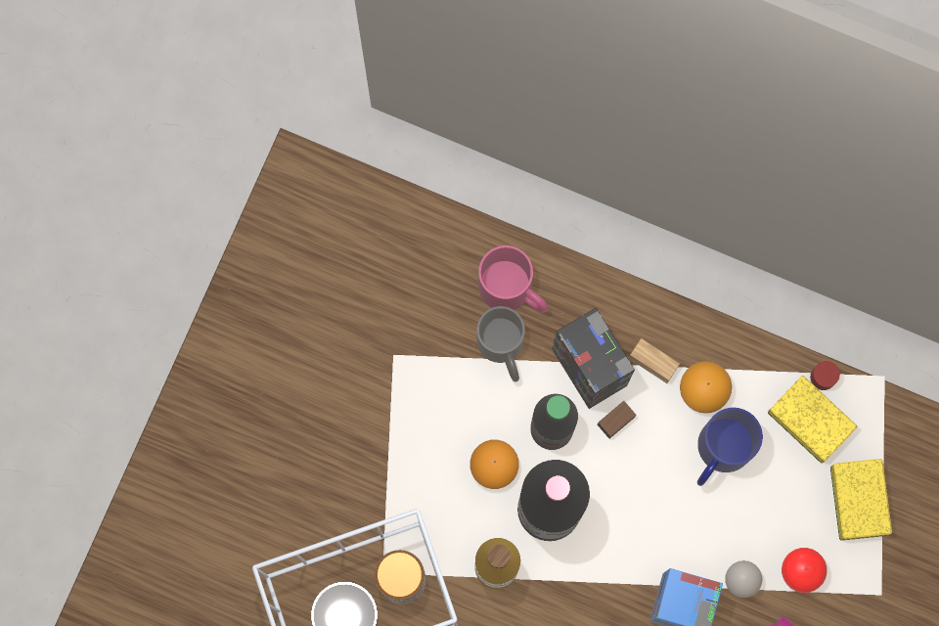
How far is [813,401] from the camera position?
325.6 centimetres

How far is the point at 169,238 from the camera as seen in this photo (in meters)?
4.176

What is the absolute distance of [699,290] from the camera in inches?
163.84

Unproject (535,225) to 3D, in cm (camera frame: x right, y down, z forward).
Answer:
(11.7, -15.5, 418.1)

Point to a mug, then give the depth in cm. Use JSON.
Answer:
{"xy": [501, 336], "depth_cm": 330.1}

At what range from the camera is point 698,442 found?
128.53 inches

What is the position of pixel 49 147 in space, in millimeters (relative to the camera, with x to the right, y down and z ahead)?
(-747, -295, 4204)

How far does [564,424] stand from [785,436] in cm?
35.7

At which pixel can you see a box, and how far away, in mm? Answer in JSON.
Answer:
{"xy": [592, 358], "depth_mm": 3138}

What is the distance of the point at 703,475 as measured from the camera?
125.58 inches

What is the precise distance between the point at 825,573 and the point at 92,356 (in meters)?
1.501

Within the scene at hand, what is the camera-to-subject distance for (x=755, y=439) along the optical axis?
3.233 metres

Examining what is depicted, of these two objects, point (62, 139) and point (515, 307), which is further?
point (62, 139)

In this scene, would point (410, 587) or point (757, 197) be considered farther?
point (757, 197)

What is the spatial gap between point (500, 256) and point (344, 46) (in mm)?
1065

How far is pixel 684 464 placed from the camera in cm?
327.5

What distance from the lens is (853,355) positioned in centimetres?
414.2

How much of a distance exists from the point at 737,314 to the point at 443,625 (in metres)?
1.296

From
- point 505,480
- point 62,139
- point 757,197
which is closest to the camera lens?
point 505,480
